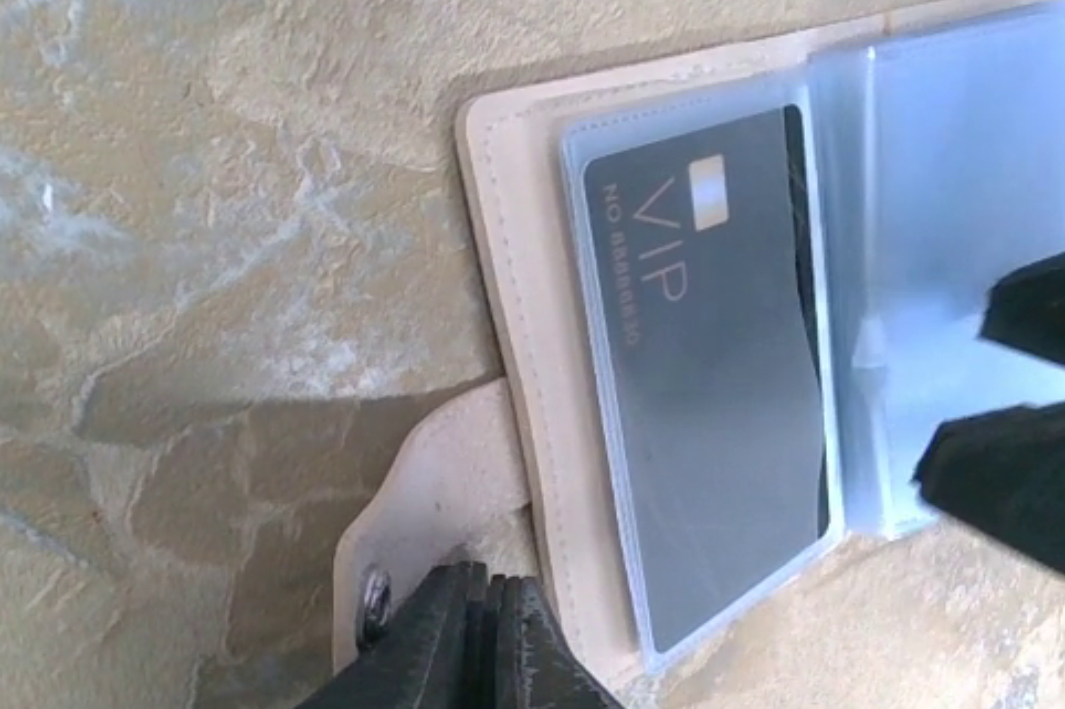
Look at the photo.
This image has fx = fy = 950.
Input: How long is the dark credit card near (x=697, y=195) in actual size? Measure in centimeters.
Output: about 8.6 centimeters
